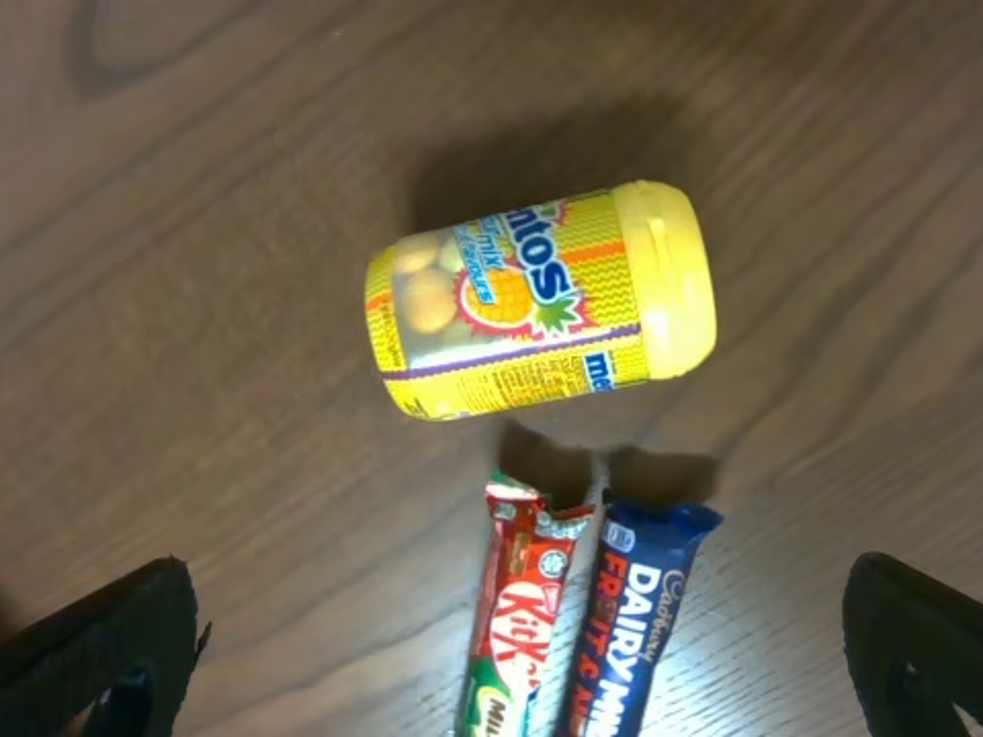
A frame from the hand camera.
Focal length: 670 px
how far do I still have to push forward to be even with the KitKat bar seen at (537, 531)
A. 10.6 cm
B. 5.1 cm
A
Left/right offset of the KitKat bar seen at (537, 531) with respect to the end effector?
0.8 cm to the right
